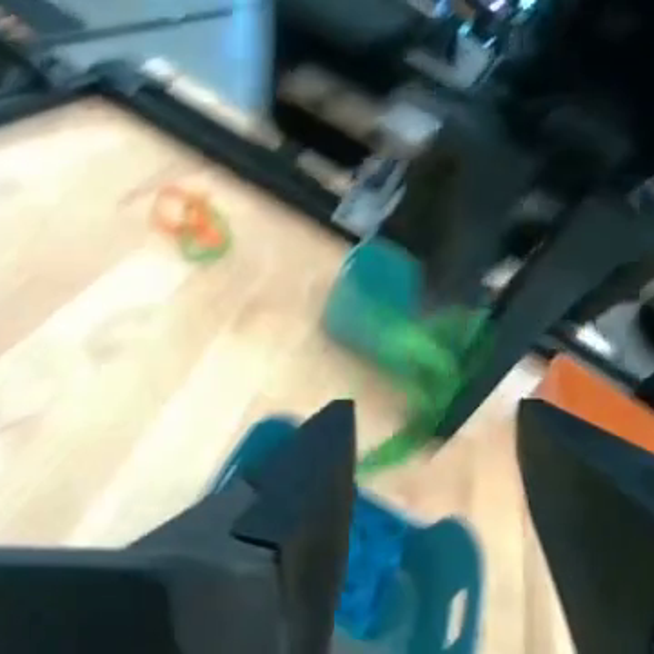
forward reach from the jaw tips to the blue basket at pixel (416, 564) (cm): 20
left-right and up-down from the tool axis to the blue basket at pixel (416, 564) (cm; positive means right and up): [1, -21]
